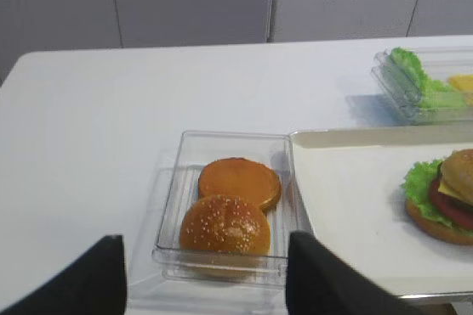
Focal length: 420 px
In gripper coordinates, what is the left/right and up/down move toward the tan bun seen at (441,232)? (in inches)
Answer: Aligning the claw with the tan bun seen at (441,232) in the gripper's frame takes 9.6 in to the right and 5.2 in down.
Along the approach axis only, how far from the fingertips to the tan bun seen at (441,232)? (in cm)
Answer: The tan bun seen at (441,232) lies ahead of the gripper tips, along the gripper axis, by 27.3 cm.
